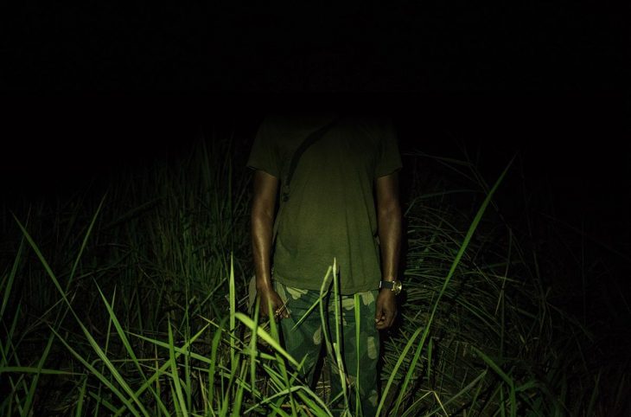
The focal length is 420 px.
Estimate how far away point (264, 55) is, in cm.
132.9
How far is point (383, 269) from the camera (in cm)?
156.0
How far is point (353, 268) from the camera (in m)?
1.49
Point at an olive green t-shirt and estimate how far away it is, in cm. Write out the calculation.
Location: (327, 197)
Opposite edges: (323, 114), (342, 292)
Size in the image = √((342 - 323)² + (292 - 114)²) = 179 px
Real size ≈ 63.0 cm
Distance = focal length × real size / size in the image = 420 × 63.0 / 179 = 147.8 cm
